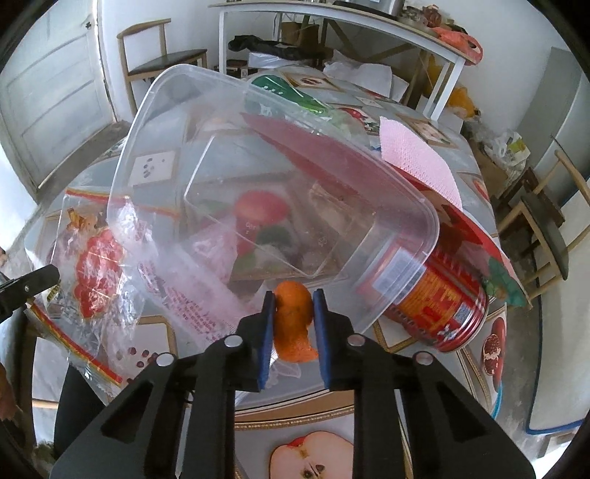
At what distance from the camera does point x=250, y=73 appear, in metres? The camera is 1.325 metres from point x=250, y=73.
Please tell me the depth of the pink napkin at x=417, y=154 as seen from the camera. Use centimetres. That's 16.5 centimetres.
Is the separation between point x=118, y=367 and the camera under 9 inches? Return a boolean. true
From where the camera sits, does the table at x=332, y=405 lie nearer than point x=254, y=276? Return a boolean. true
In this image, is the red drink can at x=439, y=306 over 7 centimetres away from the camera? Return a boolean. true
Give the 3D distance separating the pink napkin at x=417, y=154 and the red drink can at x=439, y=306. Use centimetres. approx 12.9 centimetres
